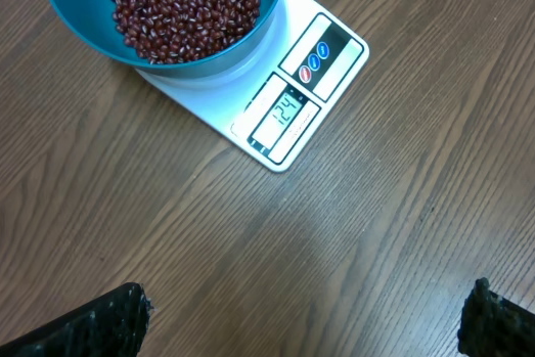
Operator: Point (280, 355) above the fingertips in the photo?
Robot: no
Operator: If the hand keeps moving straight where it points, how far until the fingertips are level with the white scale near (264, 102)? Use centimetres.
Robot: 23.2
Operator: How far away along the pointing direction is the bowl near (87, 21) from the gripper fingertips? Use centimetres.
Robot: 19.4
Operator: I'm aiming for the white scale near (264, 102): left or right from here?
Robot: left
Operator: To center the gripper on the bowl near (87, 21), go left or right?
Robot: left
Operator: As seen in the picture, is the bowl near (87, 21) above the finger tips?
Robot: yes
